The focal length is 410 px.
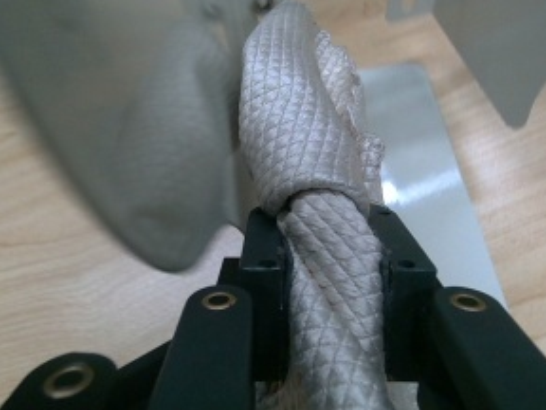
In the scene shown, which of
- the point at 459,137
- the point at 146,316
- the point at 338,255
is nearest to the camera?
the point at 338,255

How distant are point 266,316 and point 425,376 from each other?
3.1 cm

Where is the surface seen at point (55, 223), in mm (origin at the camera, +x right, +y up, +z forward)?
(-99, -8, 189)

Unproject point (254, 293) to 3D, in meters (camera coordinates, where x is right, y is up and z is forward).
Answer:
(-0.003, -0.017, 0.077)

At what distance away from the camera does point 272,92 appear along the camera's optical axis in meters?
0.109

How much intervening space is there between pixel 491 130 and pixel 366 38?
3.16 inches

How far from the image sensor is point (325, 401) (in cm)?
6.6

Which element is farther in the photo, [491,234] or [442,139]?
[442,139]

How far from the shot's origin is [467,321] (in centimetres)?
6.6

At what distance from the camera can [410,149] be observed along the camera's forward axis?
0.617 feet

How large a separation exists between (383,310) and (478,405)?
2.8 cm

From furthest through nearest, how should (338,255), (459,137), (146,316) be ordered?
(459,137) > (146,316) > (338,255)

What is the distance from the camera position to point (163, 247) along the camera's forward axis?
0.584ft

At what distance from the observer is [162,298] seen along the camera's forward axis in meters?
0.169

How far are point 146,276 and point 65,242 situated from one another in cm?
4.3

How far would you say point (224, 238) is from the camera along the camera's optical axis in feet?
0.584

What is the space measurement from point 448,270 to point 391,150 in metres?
0.059

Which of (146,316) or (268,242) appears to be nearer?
(268,242)

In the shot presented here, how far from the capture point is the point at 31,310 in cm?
17.3

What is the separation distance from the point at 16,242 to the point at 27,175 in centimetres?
3.5

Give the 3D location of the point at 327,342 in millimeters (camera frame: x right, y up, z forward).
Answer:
(10, -24, 72)

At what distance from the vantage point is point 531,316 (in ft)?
0.499

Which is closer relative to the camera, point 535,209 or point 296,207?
point 296,207
